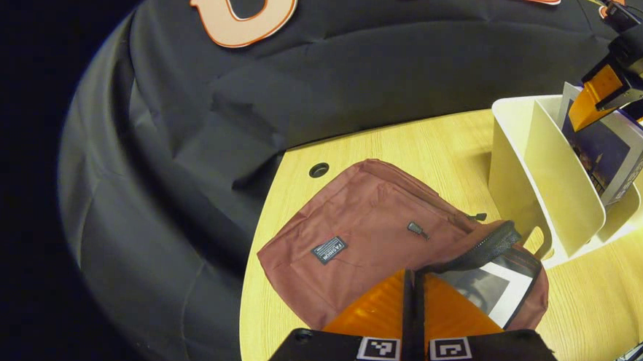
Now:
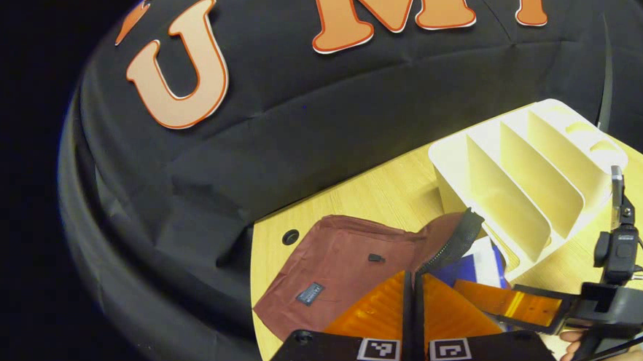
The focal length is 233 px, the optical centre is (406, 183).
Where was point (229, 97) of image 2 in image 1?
[292, 21]
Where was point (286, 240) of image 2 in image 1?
[314, 173]
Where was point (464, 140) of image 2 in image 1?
[531, 105]
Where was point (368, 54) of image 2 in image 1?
[446, 4]
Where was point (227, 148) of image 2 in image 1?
[278, 71]
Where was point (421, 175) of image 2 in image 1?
[471, 136]
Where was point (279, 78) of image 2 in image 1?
[350, 9]
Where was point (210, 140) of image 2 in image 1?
[261, 62]
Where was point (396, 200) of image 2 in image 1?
[440, 156]
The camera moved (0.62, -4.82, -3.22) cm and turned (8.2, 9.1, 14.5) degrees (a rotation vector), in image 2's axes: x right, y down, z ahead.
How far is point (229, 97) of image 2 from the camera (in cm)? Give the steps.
In image 1: (292, 21)
Lens distortion: too large to triangulate
Depth ≈ 34.3 cm
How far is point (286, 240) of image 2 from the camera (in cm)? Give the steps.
In image 1: (314, 173)
Lens distortion: too large to triangulate
Depth ≈ 55.5 cm
